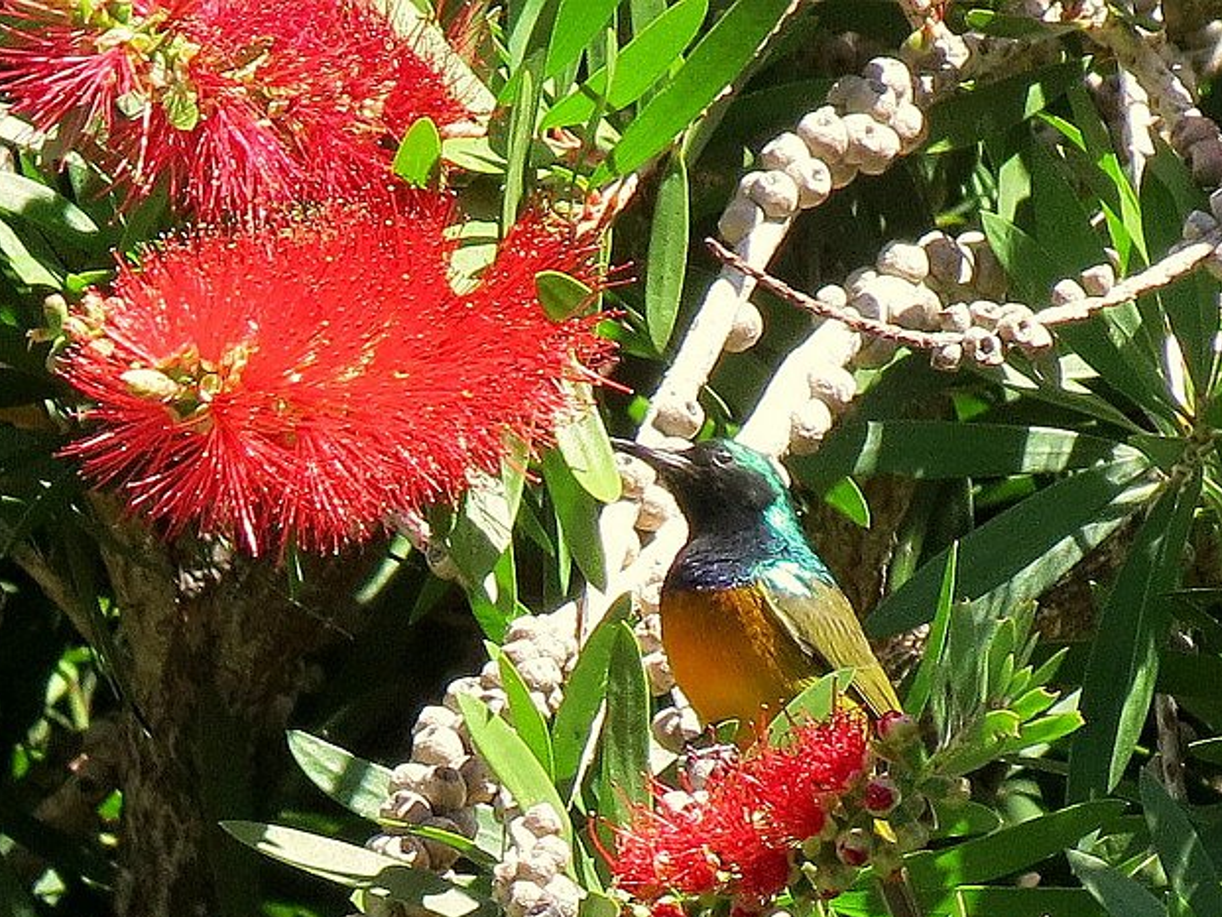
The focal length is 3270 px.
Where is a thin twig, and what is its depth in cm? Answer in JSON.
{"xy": [1045, 317], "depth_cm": 54.8}
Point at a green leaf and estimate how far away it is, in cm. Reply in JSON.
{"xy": [1128, 644], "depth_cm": 63.9}
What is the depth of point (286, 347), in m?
0.562
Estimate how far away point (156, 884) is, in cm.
79.1
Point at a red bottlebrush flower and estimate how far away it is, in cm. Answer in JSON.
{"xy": [321, 372], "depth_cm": 56.7}
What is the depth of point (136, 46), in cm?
57.4
